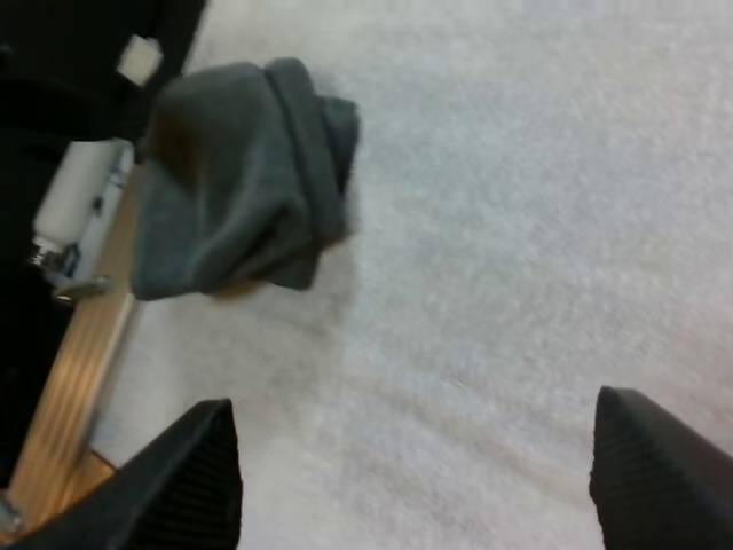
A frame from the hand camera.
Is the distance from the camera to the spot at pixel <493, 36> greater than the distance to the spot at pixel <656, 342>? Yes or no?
yes
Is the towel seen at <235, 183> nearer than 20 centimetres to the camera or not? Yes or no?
no
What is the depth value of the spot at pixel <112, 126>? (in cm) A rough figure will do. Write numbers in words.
forty-two centimetres
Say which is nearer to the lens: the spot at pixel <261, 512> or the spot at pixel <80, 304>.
the spot at pixel <261, 512>
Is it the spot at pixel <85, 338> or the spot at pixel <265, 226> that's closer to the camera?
the spot at pixel <265, 226>
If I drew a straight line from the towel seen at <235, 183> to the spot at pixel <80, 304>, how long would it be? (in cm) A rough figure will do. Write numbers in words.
twenty-eight centimetres
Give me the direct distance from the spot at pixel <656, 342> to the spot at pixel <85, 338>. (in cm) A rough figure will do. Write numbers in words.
fifty-two centimetres
